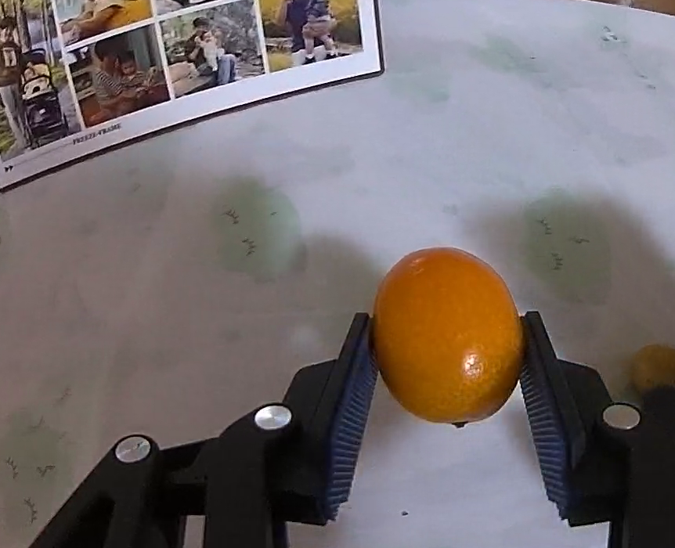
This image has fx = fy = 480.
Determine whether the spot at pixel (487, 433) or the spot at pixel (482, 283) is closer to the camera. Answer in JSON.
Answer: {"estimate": "spot at pixel (482, 283)"}
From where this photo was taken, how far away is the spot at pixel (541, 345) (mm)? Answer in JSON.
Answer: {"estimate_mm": 100}
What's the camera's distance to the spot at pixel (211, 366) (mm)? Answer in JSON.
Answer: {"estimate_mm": 197}
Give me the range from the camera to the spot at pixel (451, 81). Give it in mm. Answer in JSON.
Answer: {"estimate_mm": 310}
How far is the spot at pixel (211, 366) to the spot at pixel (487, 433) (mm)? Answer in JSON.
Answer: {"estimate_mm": 114}
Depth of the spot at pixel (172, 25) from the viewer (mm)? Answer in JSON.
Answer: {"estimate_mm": 262}
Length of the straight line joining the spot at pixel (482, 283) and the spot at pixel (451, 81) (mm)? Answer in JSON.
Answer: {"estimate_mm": 245}
